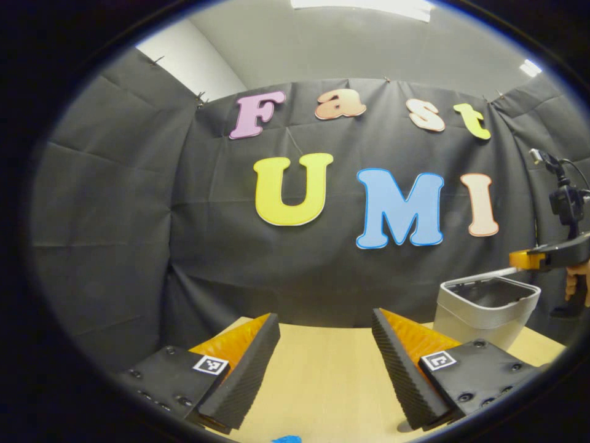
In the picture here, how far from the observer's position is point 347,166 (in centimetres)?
72.1

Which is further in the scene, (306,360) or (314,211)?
(314,211)

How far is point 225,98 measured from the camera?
952 millimetres

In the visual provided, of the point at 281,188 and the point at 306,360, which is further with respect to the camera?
the point at 281,188

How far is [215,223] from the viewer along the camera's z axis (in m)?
0.828

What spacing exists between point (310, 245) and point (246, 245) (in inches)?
10.21

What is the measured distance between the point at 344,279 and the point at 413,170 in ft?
1.830

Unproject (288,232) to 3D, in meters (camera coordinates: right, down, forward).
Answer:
(-0.025, 0.046, 0.743)

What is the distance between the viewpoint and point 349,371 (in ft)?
1.271

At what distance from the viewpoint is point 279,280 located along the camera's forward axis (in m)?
0.731

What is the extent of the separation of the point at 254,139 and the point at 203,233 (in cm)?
54.1

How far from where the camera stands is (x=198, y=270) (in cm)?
82.4

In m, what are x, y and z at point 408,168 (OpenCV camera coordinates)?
(0.442, -0.247, 0.663)

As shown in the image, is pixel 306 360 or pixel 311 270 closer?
pixel 306 360

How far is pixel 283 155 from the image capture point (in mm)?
795

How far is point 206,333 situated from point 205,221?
2.130ft

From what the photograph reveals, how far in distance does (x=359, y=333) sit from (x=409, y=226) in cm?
50.2

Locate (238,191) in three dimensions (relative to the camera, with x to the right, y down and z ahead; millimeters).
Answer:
(-249, -149, 824)

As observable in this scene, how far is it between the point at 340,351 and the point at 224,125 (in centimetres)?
126.1

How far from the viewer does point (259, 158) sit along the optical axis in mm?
824

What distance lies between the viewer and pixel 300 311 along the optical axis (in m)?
0.703
